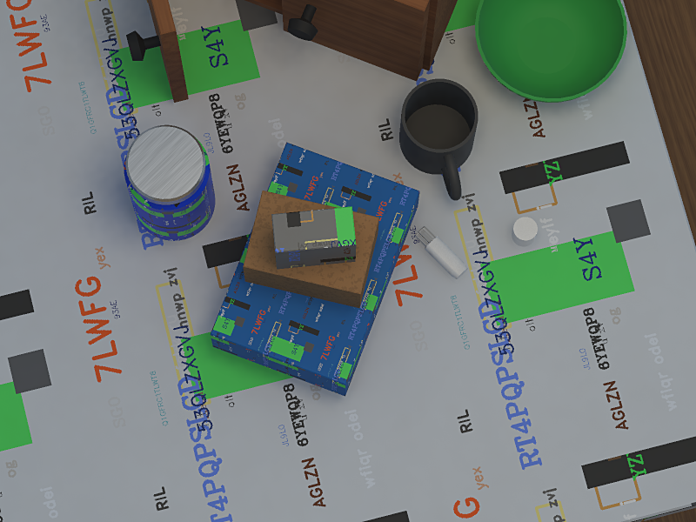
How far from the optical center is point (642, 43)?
3447 millimetres

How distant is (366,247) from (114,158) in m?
0.285

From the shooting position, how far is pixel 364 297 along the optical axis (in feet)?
7.792

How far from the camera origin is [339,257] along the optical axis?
2.295 metres

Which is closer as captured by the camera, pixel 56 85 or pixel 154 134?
pixel 154 134

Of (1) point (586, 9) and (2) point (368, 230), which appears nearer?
(2) point (368, 230)

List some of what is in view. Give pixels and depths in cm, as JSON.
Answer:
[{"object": "box", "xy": [314, 237], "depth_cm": 225.7}, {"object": "jar", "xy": [170, 183], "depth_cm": 231.2}]

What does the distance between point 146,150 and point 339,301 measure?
0.717ft

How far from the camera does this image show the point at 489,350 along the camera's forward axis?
2427 millimetres

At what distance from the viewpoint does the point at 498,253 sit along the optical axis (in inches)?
96.33

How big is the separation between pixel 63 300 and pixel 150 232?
0.102 meters

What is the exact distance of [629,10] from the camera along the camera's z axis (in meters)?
3.457

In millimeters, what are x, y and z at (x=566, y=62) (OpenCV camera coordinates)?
(204, -186, 2484)

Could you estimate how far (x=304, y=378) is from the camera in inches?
94.55

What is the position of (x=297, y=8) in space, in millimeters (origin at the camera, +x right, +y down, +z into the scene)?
(-45, -229, 2407)

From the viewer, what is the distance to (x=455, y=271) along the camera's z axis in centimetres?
243.1

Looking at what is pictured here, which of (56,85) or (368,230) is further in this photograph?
(56,85)

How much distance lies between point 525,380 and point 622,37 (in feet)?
1.072
